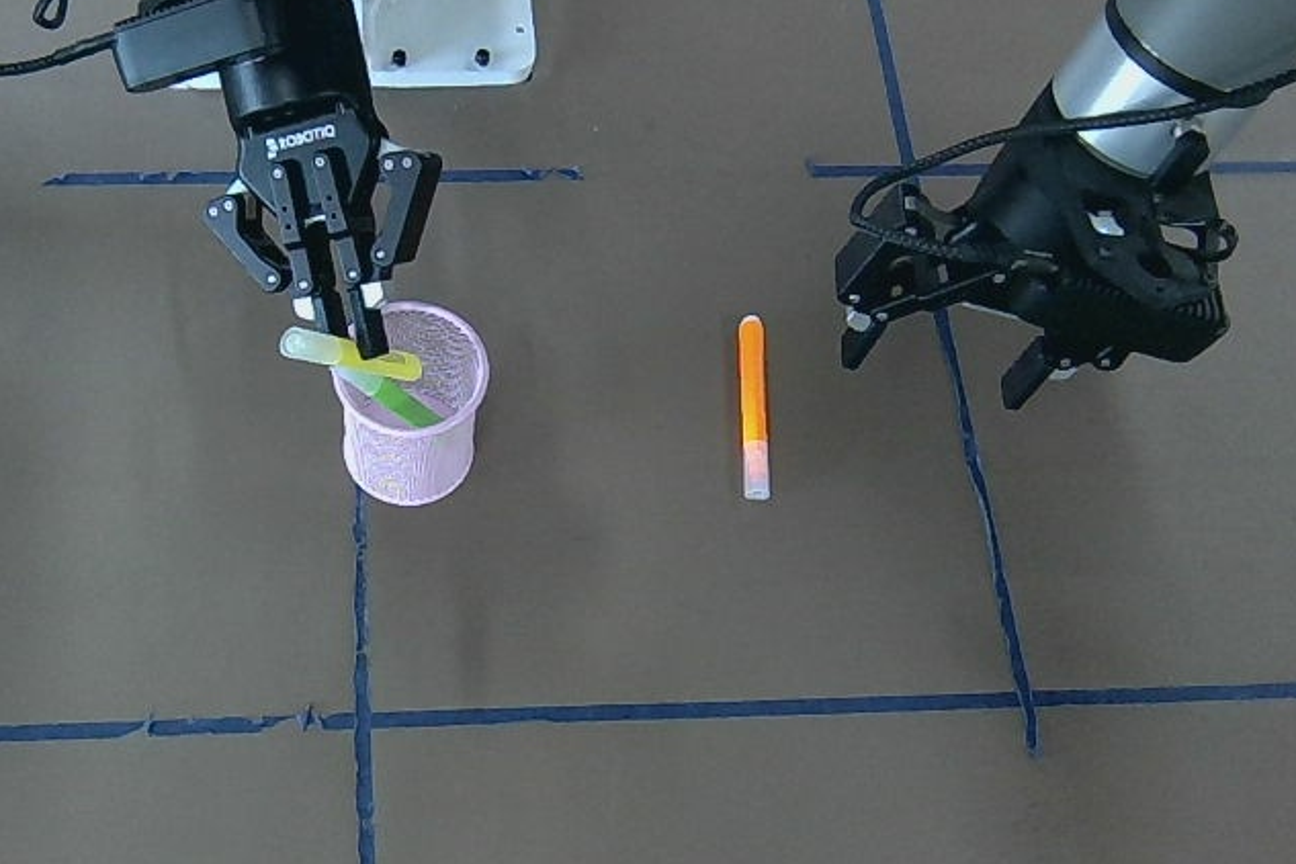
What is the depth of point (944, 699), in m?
0.854
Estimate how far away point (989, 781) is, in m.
0.839
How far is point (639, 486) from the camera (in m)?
0.909
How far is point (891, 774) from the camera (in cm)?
83.6
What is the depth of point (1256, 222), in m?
1.016
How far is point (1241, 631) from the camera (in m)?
0.882
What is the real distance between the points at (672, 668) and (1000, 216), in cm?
33.3
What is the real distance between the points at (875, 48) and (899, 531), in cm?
40.3
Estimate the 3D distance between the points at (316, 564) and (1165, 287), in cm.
49.9
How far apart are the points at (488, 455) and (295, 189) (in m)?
0.244
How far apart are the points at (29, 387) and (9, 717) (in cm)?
22.4
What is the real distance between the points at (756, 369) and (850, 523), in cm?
11.9
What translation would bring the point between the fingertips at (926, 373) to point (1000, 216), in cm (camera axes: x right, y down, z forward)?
-0.5, -5.6, -11.4
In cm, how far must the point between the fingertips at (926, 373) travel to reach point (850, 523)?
17.5
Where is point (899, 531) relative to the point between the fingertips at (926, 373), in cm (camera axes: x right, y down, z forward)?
3.4, 8.1, 15.4
